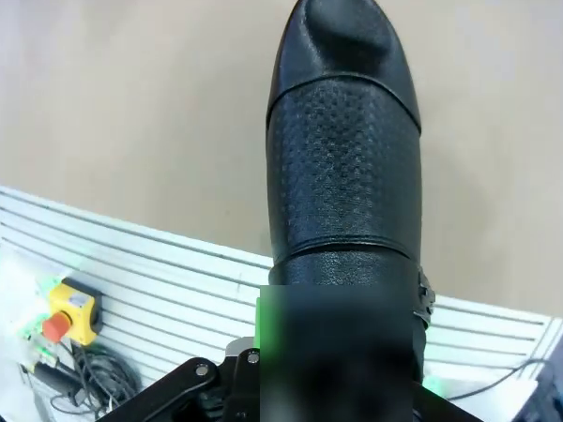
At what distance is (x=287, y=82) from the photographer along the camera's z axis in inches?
5.30

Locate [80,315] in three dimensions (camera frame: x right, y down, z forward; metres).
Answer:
(-0.298, 0.153, 0.430)

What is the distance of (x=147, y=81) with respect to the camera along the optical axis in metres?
0.244

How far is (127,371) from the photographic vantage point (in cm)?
51.2

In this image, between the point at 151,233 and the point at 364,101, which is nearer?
the point at 364,101

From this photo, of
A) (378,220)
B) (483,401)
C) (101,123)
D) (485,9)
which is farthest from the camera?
(483,401)

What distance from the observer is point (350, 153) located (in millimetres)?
124

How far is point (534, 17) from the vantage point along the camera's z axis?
0.187 metres

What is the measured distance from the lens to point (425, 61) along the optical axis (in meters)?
0.215

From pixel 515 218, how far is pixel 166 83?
0.987ft

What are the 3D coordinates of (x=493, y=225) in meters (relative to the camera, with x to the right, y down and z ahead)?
(0.172, 0.010, 0.242)

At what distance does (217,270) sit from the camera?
0.439 metres

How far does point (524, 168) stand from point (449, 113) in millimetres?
81

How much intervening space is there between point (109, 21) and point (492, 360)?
0.644m

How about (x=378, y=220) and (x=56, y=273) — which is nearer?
(x=378, y=220)

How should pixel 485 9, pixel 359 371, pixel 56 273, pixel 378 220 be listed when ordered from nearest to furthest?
pixel 359 371
pixel 378 220
pixel 485 9
pixel 56 273

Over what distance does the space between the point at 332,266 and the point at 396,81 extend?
8.4cm

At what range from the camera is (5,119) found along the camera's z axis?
0.269 meters

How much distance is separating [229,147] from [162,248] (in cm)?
24.4

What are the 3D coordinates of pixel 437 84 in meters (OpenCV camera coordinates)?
(0.113, -0.092, 0.219)

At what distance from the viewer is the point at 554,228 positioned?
0.767 ft

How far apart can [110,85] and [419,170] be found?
24.5 cm

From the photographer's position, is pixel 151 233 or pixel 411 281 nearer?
pixel 411 281
